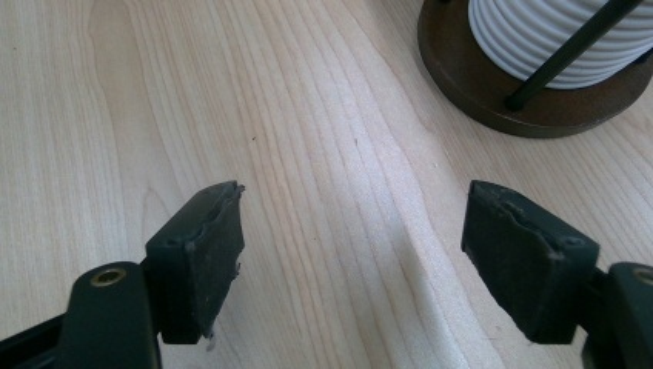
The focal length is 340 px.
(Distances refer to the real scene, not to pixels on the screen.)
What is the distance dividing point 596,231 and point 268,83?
0.16 m

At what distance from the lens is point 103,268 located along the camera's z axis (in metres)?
0.07

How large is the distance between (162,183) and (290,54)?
8.7 centimetres

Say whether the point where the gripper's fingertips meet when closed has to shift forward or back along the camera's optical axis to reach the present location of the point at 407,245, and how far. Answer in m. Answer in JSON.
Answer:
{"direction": "forward", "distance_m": 0.027}

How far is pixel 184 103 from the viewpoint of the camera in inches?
6.31

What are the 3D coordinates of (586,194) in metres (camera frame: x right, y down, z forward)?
(0.113, 0.005, 0.145)

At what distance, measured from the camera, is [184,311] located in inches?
2.71

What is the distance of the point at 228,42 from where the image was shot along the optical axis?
0.17 metres

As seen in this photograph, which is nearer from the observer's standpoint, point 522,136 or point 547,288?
point 547,288

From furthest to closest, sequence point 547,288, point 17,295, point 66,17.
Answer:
point 66,17
point 17,295
point 547,288

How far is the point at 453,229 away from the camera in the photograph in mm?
141

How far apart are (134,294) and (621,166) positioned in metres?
0.19

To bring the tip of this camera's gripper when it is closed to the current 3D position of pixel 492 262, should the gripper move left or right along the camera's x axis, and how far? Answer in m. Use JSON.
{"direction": "right", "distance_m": 0.033}

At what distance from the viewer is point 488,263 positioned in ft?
0.28

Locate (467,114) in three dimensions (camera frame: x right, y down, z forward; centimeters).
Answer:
(6.6, -3.2, 15.5)

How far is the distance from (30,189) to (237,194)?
4.73 inches

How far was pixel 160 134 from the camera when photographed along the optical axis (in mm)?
156

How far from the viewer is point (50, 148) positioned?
15.4cm

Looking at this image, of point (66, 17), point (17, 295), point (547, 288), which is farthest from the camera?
point (66, 17)

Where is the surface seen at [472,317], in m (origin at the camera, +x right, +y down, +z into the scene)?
(0.057, 0.052, 0.130)

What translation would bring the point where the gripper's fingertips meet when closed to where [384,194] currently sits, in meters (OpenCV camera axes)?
(0.017, -0.002, 0.033)

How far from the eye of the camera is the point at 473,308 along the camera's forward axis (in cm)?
13.1

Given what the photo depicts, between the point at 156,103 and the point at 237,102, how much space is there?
1.56 inches

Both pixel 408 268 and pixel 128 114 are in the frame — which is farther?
pixel 128 114

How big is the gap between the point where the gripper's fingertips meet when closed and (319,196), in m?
0.04

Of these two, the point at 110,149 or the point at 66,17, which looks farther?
the point at 66,17
